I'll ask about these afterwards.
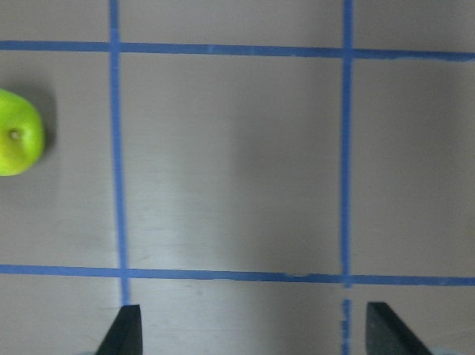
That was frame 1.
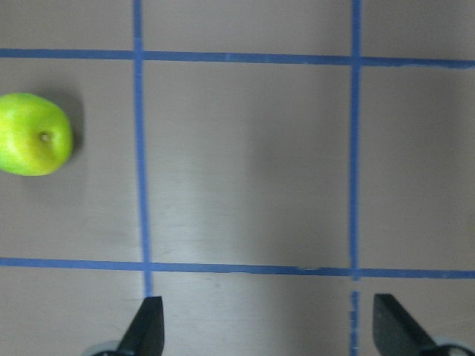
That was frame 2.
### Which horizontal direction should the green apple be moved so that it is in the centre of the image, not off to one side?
Right

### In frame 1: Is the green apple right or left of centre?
Left

